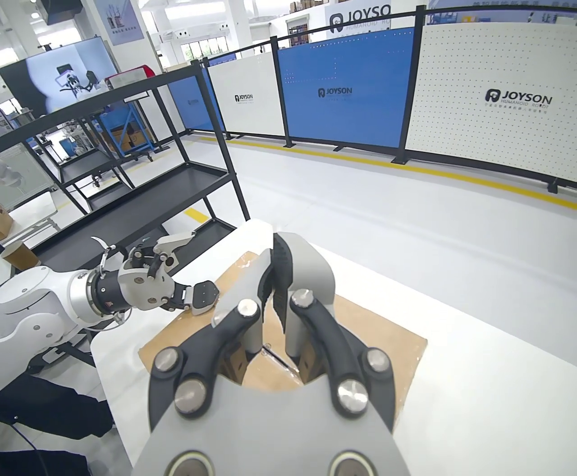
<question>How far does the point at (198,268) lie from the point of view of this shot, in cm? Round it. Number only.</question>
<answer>63</answer>
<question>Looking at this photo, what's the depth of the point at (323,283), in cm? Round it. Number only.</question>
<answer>9</answer>
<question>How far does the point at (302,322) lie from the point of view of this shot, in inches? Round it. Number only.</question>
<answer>3</answer>
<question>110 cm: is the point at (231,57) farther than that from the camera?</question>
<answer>Yep</answer>
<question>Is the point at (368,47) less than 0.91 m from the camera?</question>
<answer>Nope</answer>
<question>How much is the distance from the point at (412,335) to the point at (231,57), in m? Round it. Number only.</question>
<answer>3.45</answer>
